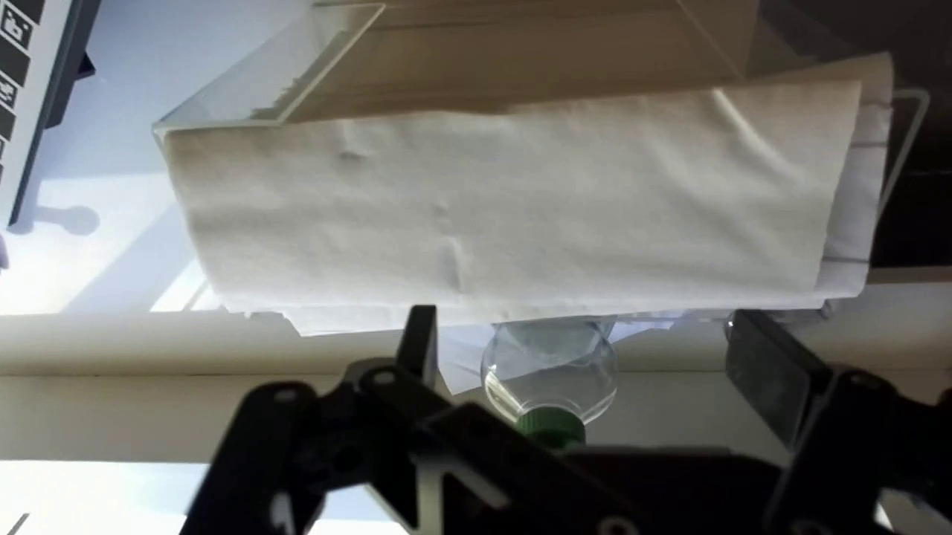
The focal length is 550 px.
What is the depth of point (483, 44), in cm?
28.5
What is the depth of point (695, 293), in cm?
20.2
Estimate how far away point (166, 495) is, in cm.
54.1
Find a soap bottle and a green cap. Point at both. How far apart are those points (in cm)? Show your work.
Soap bottle: at (550, 370), depth ≈ 24.5 cm
Green cap: at (552, 426), depth ≈ 21.9 cm
Difference across the image ≈ 1.8 cm
Depth difference = 24.5 - 21.9 = 2.6 cm
Straight-line distance = √(difference across the image² + depth difference²) = √(1.8² + 2.6²) = 3.2 cm
